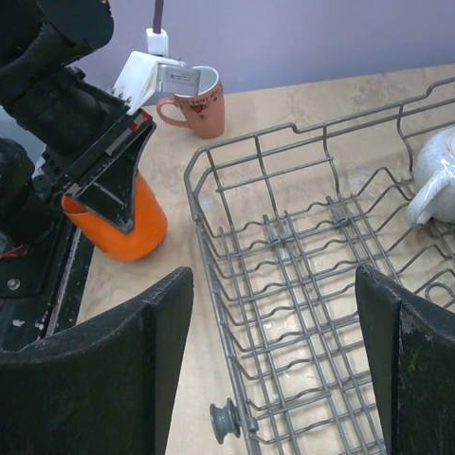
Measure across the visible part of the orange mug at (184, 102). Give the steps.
True size ≈ 9.4 cm
Opposite edges: (157, 102), (224, 102)
Apparent size = 224 − 157 = 67 px
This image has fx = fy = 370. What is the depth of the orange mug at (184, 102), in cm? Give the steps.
Depth = focal length × true size ÷ apparent size = 370 × 9.4 ÷ 67 = 51.9 cm
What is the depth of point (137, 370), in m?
0.09
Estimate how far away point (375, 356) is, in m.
0.12
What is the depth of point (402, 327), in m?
0.09
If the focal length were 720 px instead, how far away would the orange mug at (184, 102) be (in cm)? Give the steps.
Depth = focal length × true size ÷ apparent size = 720 × 9.4 ÷ 67 = 101.0 cm
